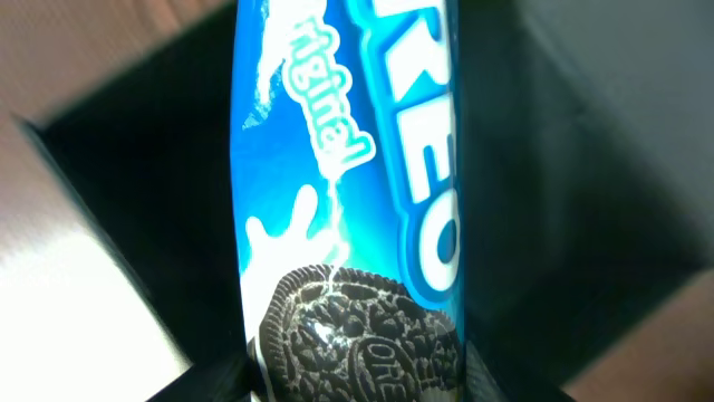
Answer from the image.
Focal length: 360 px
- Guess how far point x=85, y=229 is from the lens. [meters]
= 0.206
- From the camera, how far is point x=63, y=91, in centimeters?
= 21.2
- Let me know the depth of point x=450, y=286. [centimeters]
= 6.4
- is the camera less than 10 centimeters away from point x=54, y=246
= nope
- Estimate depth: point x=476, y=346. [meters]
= 0.068
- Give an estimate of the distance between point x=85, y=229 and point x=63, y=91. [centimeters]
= 8.4
